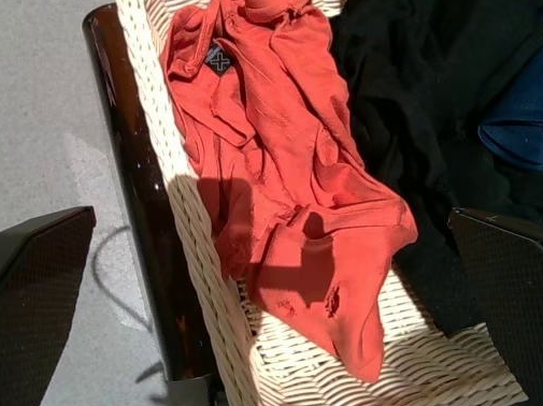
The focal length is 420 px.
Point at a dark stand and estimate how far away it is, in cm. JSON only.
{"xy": [137, 188], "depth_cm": 29.9}
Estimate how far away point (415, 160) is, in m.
0.271
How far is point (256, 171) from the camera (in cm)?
27.3
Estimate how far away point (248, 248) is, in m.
0.253
